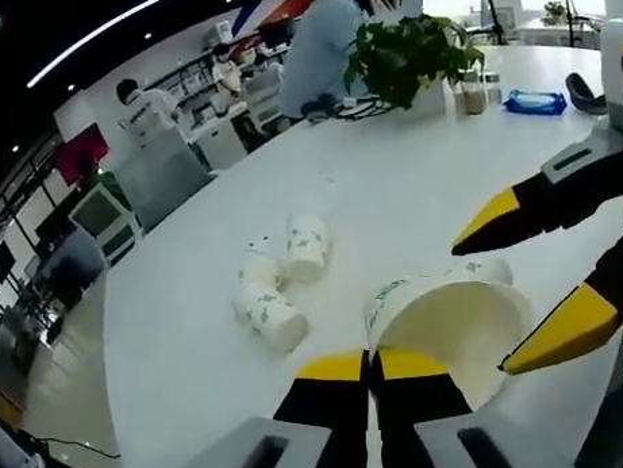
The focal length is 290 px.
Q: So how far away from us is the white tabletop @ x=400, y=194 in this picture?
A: approximately 50.2 centimeters
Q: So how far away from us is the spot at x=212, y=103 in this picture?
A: approximately 463.1 centimeters
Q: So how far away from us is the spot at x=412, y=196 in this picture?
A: approximately 48.1 centimeters
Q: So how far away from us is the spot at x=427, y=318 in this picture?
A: approximately 10.7 centimeters
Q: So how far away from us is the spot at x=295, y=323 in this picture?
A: approximately 34.1 centimeters
